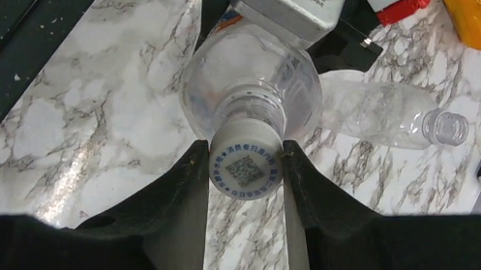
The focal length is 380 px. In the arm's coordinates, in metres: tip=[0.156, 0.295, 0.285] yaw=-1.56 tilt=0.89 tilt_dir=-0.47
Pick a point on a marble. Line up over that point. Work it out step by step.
Marble: at (98, 127)
Where the gripper would land: (247, 149)
Offset right in the image ≈ -0.026 m
Offset up in the image ≈ -0.031 m, ignoring height (the point only appears above the landing spot because of the viewpoint)
Image right, in the arm's axes = (cos(yaw), sin(yaw)) = (cos(-1.56), sin(-1.56)) = (0.011, -1.000)
Image up, in the arm's axes = (-sin(yaw), cos(yaw)) = (1.000, 0.011)
Move = offset right × image right + offset up × image up = -0.026 × (0.011, -1.000) + (-0.031) × (1.000, 0.011) = (-0.031, 0.026) m
Goal = tip + move = (0.156, 0.295) + (-0.031, 0.026) = (0.125, 0.321) m
Distance to move = √((-0.031)² + 0.026²) = 0.040 m
Already lined up (within 0.02 m)? 0.040 ≥ 0.02, so no
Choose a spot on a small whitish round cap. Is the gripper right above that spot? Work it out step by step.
Small whitish round cap: at (246, 146)
Where the gripper would land: (247, 149)
Offset right in the image ≈ -0.005 m
Offset up in the image ≈ 0.004 m
Image right, in the arm's axes = (cos(yaw), sin(yaw)) = (cos(-1.56), sin(-1.56)) = (0.011, -1.000)
Image up, in the arm's axes = (-sin(yaw), cos(yaw)) = (1.000, 0.011)
Move = offset right × image right + offset up × image up = -0.005 × (0.011, -1.000) + 0.004 × (1.000, 0.011) = (0.004, 0.005) m
Goal = tip + move = (0.156, 0.295) + (0.004, 0.005) = (0.160, 0.300) m
Distance to move = √(0.004² + 0.005²) = 0.006 m
Lined up (within 0.02 m)? 0.006 < 0.02, so yes
